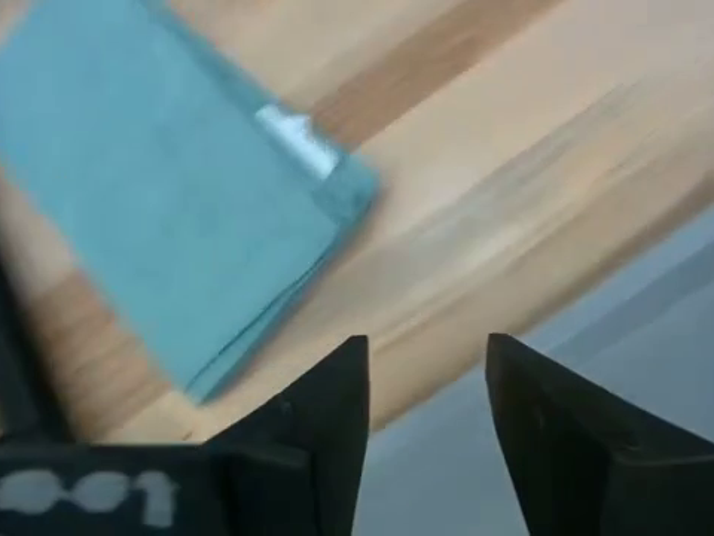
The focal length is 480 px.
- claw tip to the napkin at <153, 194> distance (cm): 17.3
